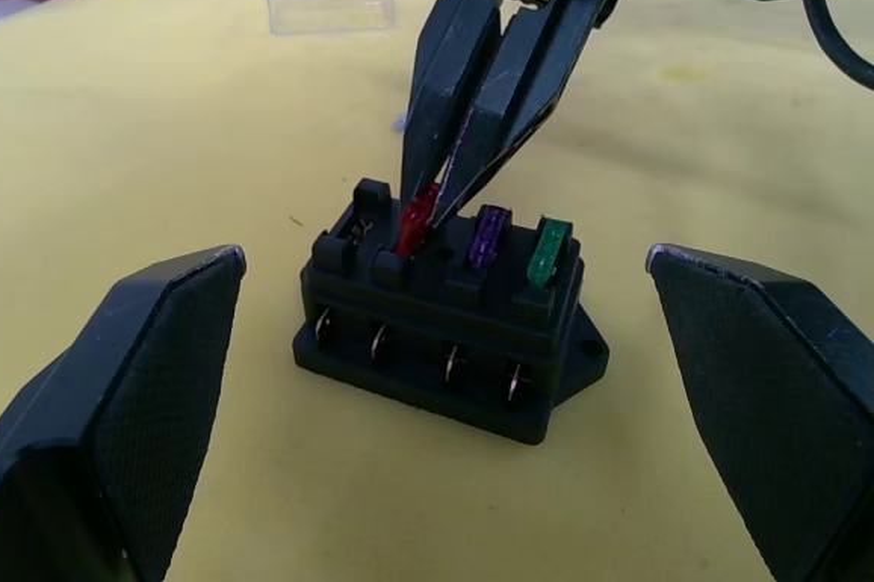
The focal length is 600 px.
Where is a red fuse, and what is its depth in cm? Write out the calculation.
Position in the image: (418, 212)
Opposite edges: (403, 255), (423, 193)
Apparent size = √((423 - 403)² + (255 - 193)²) = 65 px
Actual size ≈ 1.6 cm
Distance = focal length × actual size / apparent size = 600 × 1.6 / 65 = 14.8 cm
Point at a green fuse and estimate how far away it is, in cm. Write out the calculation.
Position in the image: (552, 233)
Opposite edges: (534, 287), (557, 220)
Apparent size = √((557 - 534)² + (287 - 220)²) = 71 px
Actual size ≈ 1.6 cm
Distance = focal length × actual size / apparent size = 600 × 1.6 / 71 = 13.5 cm
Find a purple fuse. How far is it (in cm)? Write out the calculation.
Position in the image: (492, 218)
Opposite edges: (473, 268), (498, 207)
Apparent size = √((498 - 473)² + (268 - 207)²) = 66 px
Actual size ≈ 1.6 cm
Distance = focal length × actual size / apparent size = 600 × 1.6 / 66 = 14.5 cm
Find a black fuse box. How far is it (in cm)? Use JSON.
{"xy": [483, 348], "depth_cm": 13.2}
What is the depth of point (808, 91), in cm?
25.7
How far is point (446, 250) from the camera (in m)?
0.14
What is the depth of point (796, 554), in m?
0.07
